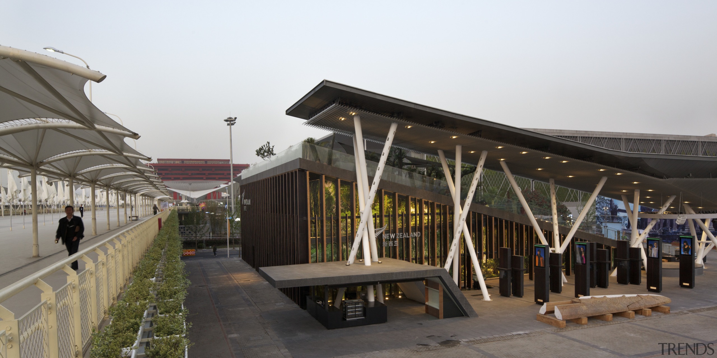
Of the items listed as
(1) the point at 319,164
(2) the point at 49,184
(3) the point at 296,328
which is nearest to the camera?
(3) the point at 296,328

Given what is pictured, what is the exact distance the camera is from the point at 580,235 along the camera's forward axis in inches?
1154

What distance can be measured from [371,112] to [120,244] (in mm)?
10871

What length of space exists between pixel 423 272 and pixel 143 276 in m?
10.7

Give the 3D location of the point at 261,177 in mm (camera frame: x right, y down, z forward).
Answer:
(-6451, -102, 28516)

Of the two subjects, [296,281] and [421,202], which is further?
[421,202]

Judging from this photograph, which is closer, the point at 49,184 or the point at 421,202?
the point at 421,202

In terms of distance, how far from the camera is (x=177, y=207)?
73.8 m

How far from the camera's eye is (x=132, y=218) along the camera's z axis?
5150 cm

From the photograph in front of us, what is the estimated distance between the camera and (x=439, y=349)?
1352 centimetres

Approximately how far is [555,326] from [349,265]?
822cm

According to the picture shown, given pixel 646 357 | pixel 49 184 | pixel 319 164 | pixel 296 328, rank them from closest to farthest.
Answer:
pixel 646 357
pixel 296 328
pixel 319 164
pixel 49 184

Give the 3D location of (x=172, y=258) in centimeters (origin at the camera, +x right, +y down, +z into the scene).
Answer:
(-517, 220, 1196)

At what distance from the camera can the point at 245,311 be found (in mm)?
18406

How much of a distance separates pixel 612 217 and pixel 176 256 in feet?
250

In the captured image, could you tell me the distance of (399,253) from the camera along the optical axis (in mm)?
22094

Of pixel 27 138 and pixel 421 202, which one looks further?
pixel 421 202

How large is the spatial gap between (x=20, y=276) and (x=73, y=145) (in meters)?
7.91

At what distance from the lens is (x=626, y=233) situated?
39.2 m

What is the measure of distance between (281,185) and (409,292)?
8.64m

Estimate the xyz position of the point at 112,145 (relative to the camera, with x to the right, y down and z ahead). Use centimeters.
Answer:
(-853, -115, 1494)

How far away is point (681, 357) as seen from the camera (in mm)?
12547

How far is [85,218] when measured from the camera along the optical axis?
58.1m
